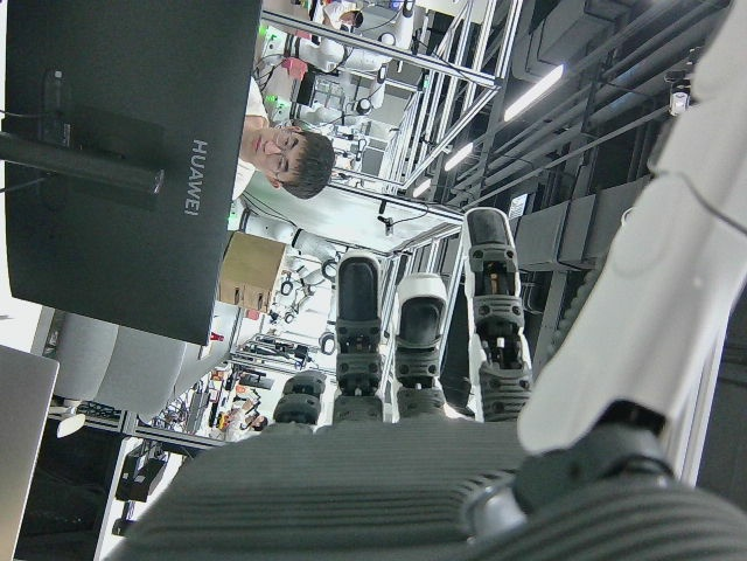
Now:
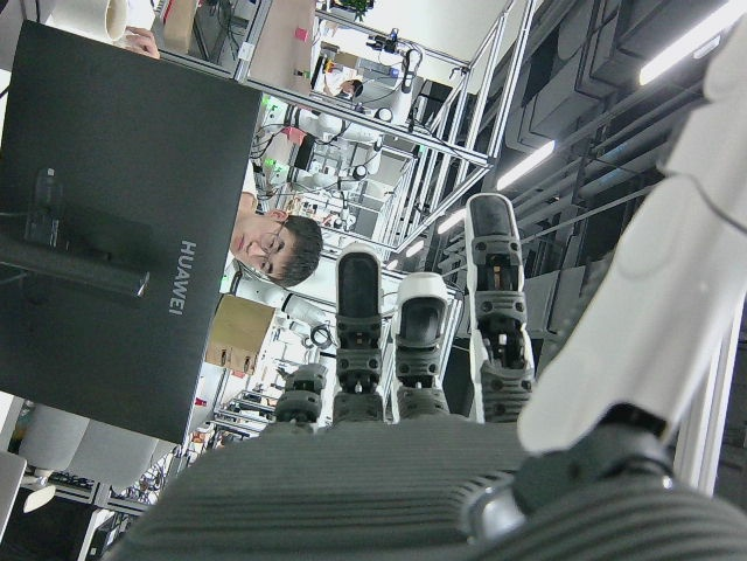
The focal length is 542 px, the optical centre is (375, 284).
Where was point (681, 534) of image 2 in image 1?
on the gripper
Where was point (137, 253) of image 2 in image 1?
[149, 154]
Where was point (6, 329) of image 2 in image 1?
[28, 238]
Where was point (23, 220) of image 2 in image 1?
[36, 123]
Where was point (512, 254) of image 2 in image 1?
moved
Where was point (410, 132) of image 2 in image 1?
[414, 55]
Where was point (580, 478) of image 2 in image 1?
on the gripper
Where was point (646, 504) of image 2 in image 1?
on the gripper
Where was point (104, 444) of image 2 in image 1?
[128, 375]
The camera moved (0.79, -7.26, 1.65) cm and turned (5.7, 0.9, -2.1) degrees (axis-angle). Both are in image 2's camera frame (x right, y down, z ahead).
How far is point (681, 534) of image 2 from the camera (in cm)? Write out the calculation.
Same point in image 1: it moves with the camera, so can't triangulate
Depth ~ 7.5 cm
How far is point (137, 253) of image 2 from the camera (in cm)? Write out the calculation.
Same point in image 1: (149, 154)
Lens distortion: small
Corrected for the turn = (149, 154) rotated by (-5.7, -0.9, 2.1) degrees = (147, 201)
Shift in y = 201 - 253 = -52 px
Pixels from centre = 201 - 284 = -83 px
Depth = (focal length * move down - pixels from centre * move ahead) / shift = (542 * (-7.26) - (-83) * 1.65) / (-52) = (-3934.92 - (-136.95)) / (-52) = -3797.97 / (-52) = 73.0 cm
